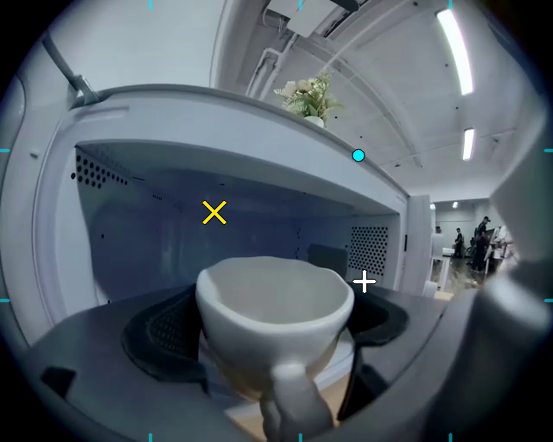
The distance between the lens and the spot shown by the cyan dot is 8.5 cm.
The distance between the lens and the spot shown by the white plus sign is 15.5 cm.
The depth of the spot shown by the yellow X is 27.9 cm.
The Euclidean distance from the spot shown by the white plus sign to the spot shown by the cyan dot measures 16.6 cm.
